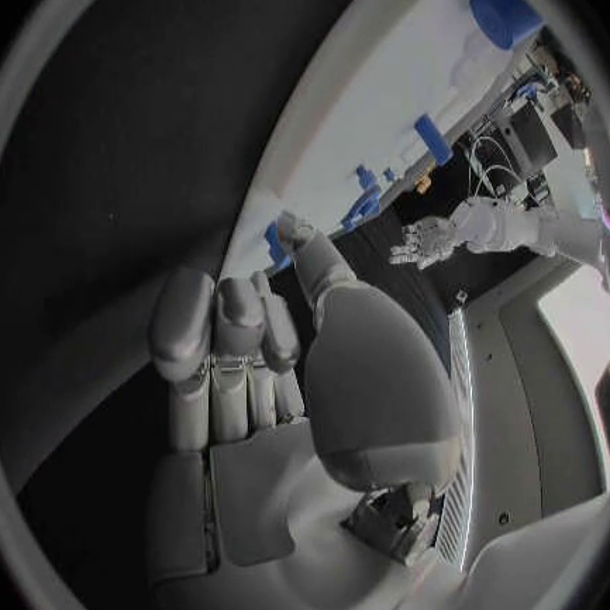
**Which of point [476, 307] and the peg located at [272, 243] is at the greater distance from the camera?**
Between the peg located at [272, 243] and point [476, 307], the one that lies farther from the camera is point [476, 307].

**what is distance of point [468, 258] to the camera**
The distance from the camera to point [468, 258] is 1948 millimetres.

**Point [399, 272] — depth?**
By my estimate, point [399, 272] is 1628 millimetres from the camera.

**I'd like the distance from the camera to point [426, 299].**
From the lens, point [426, 299] is about 1884 millimetres away.

